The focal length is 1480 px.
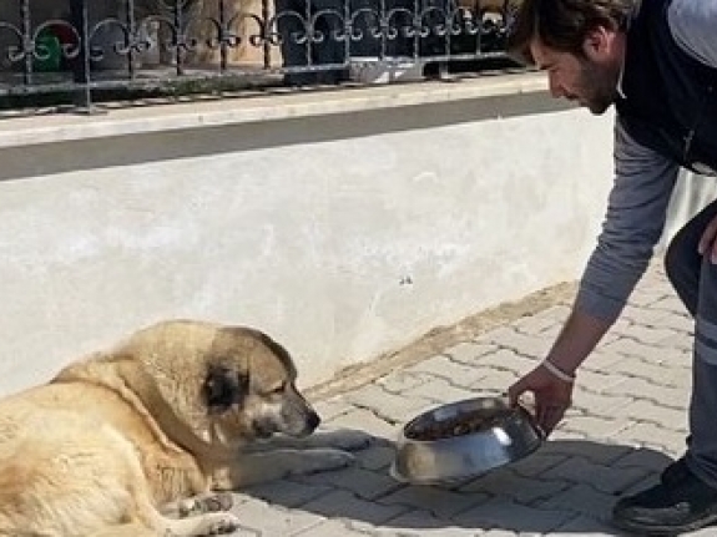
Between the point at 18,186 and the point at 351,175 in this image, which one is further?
the point at 351,175

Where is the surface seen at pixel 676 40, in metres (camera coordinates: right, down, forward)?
(0.85, -0.61, 3.94)

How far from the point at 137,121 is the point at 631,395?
2170 mm

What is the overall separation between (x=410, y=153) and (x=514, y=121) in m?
0.73

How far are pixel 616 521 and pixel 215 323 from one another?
1702 millimetres

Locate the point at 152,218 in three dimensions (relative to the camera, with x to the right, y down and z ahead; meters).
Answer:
(-0.71, -0.17, 5.11)

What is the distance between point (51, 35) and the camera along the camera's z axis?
5954 millimetres

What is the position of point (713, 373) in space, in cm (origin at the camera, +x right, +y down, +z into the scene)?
(100, 29, 416)

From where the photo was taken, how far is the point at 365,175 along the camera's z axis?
19.2 ft

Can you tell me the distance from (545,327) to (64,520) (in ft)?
9.85

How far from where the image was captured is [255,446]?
16.6 feet

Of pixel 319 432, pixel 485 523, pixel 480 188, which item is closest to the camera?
pixel 485 523

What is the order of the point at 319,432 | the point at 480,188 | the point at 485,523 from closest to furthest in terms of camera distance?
the point at 485,523 → the point at 319,432 → the point at 480,188

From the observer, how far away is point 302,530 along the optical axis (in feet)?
14.8

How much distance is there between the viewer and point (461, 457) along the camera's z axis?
4.45 m

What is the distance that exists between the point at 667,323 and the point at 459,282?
1031mm

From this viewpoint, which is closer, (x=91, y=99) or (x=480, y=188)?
(x=91, y=99)

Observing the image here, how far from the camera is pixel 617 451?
16.6 ft

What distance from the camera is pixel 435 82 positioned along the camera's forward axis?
6.34m

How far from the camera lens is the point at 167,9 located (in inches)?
257

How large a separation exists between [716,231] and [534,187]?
2732mm

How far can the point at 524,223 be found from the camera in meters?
6.75

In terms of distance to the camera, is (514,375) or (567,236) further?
(567,236)
